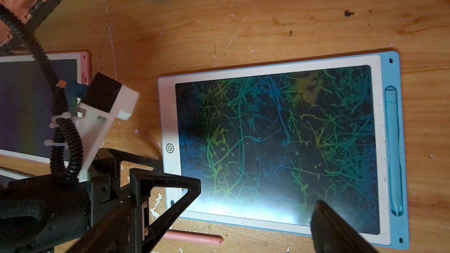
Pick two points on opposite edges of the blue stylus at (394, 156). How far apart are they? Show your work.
Actual span: about 12.5 cm
Endpoints: (390, 86), (398, 216)
Span in the image = sqrt((398 - 390)^2 + (216 - 86)^2) = 130 px
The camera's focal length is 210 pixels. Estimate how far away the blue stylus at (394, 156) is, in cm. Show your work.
Depth = focal length * actual span / span in the image = 210 * 12.5 / 130 = 20.2 cm
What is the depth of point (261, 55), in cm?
25.0
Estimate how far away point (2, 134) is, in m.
0.428
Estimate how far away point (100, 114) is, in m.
0.191
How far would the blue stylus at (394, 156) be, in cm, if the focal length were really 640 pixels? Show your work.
Depth = focal length * actual span / span in the image = 640 * 12.5 / 130 = 61.5 cm
